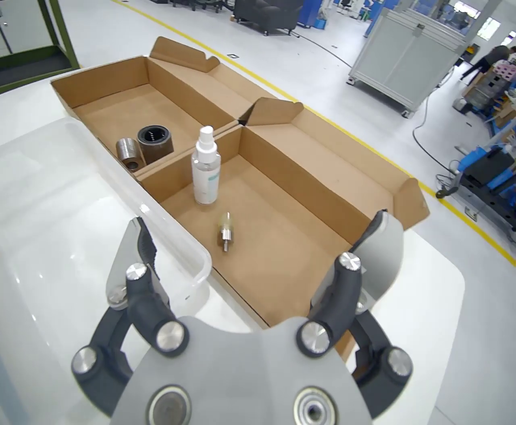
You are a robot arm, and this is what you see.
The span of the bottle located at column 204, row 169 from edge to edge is 3.8 cm.
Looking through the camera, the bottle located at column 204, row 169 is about 25.7 cm away.
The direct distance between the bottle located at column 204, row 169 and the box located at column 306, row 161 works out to 19.1 cm.
